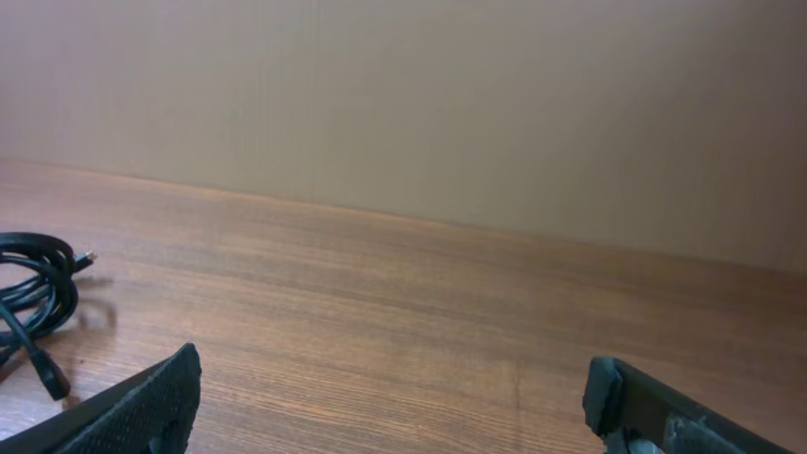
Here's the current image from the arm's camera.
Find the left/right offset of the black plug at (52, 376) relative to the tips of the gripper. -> left 24.4 cm
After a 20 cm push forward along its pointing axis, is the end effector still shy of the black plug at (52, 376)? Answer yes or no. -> no
